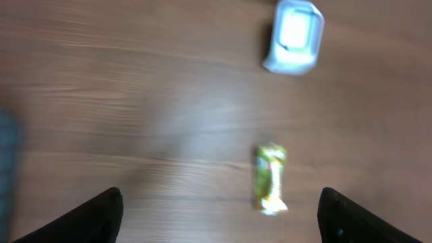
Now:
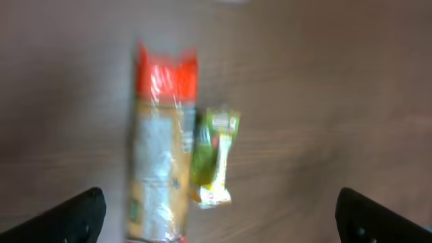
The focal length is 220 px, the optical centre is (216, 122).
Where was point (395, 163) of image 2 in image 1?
out of view
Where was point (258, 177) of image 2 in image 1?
[304, 204]
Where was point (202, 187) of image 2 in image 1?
[262, 199]
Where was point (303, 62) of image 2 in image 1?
[344, 118]
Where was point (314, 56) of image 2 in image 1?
[354, 114]
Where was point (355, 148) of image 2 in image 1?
[400, 198]
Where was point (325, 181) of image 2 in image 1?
hidden
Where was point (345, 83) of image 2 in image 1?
[385, 138]
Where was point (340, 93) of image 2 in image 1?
[380, 146]
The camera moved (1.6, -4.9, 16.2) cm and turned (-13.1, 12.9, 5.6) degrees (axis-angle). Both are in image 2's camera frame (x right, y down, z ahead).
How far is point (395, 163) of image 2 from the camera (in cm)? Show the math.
Match in image 1: out of view, so can't triangulate
Depth ≈ 59.9 cm
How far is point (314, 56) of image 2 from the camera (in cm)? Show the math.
Match in image 1: (354, 114)
Lens distortion: small
Without the rotation = (354, 114) rotated by (13.1, -12.9, -5.6) degrees = (293, 55)
Shift in x = 293 - 314 = -21 px
Pixels from centre = 293 - 216 = 77 px
Depth = (focal length · move right - pixels from centre · move ahead) / shift = (220 · 1.6 - 77 · 16.2) / (-21) = (352 - 1247.4) / (-21) = -895.4 / (-21) = 42.6 cm
